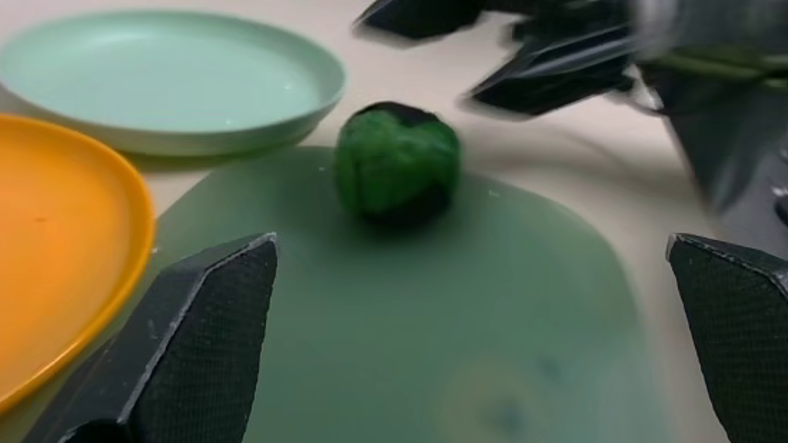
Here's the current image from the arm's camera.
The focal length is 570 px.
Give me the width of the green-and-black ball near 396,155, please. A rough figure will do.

54 mm.

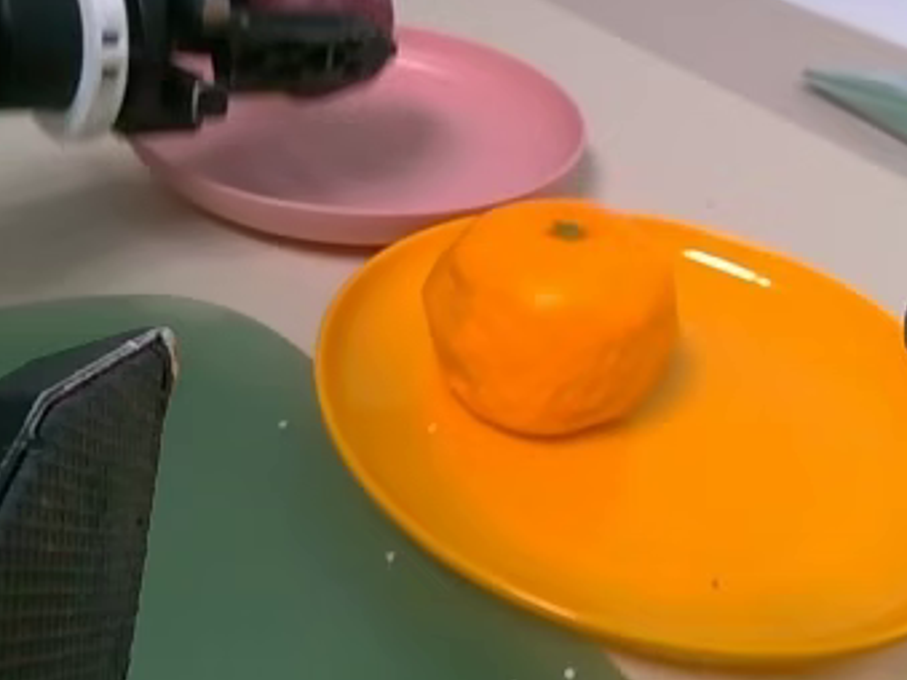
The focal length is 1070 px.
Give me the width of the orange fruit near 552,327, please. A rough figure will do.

66 mm.

